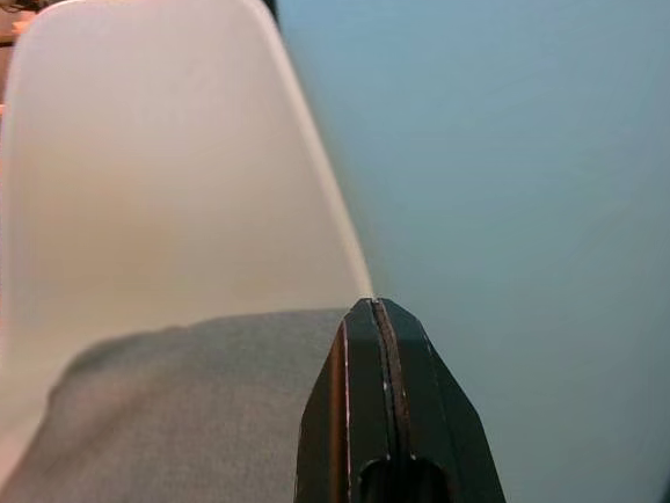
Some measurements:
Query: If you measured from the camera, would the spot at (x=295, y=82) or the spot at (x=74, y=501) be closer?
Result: I'd say the spot at (x=74, y=501).
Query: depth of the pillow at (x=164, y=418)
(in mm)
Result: 290mm from the camera.
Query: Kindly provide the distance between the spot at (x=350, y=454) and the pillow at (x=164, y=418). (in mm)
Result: That's roughly 258mm.
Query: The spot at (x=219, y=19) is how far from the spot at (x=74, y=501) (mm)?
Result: 307mm or so.
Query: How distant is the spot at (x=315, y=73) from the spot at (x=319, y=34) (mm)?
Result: Around 26mm.
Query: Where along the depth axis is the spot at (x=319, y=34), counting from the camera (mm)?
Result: 325mm from the camera.
